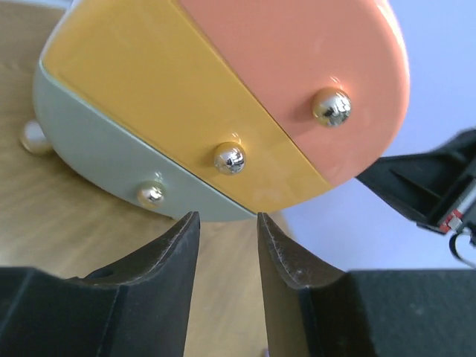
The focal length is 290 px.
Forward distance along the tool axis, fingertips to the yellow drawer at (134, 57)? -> 6.2 cm
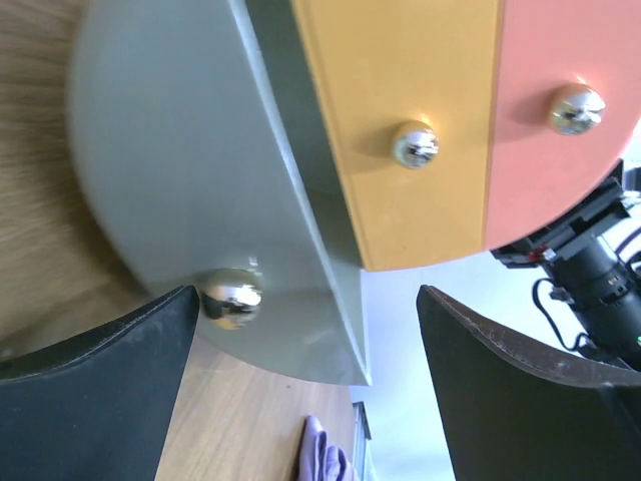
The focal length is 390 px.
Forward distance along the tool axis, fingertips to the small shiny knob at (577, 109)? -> 7.5 cm
